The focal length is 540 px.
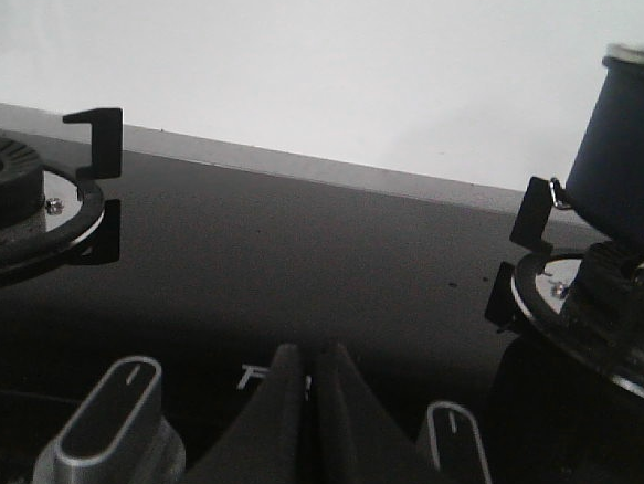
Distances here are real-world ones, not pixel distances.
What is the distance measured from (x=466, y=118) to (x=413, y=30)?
0.099m

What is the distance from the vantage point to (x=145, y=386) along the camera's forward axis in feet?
0.529

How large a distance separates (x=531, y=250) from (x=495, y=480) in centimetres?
21.2

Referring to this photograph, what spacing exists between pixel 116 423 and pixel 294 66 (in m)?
0.425

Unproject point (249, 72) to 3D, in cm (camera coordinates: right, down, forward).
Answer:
(-7.0, -16.2, 51.5)

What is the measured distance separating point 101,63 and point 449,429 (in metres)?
0.489

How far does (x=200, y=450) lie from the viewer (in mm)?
193

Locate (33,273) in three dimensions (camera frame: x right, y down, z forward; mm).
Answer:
(-148, 16, 279)

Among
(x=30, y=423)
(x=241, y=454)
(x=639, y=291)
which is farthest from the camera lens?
(x=639, y=291)

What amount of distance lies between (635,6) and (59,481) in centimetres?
56.5

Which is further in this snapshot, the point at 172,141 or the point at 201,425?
the point at 172,141

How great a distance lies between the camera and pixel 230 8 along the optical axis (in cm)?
49.1

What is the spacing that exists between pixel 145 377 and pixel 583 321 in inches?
9.32

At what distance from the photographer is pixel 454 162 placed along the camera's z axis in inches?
21.70

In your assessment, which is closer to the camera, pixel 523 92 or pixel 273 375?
pixel 273 375

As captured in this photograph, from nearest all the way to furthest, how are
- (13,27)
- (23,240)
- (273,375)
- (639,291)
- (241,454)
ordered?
(241,454)
(273,375)
(639,291)
(23,240)
(13,27)

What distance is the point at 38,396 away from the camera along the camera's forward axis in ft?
0.671

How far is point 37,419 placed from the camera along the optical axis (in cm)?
19.5

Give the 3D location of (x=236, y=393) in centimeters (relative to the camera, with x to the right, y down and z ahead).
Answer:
(-3.4, 6.1, 22.1)

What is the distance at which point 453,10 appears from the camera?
492 millimetres

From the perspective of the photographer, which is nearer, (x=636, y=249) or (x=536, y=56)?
(x=636, y=249)

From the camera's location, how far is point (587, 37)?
49.8 cm

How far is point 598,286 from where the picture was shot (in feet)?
1.002
